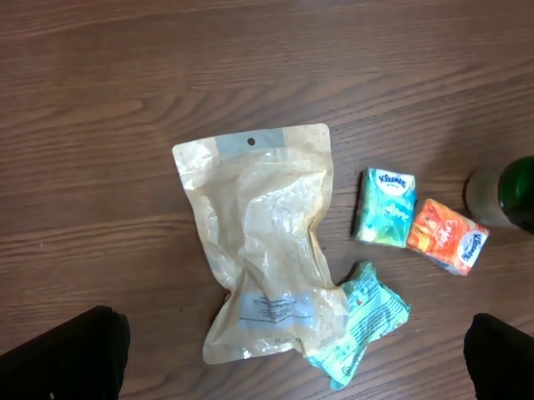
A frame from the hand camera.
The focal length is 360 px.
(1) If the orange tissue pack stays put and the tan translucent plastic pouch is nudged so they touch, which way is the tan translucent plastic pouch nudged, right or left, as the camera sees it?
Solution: right
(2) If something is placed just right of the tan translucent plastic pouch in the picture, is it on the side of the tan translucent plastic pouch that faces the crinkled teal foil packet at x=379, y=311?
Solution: yes
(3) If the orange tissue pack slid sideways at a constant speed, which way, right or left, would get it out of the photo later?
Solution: left
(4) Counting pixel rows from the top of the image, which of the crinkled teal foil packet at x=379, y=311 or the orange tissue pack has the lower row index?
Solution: the orange tissue pack
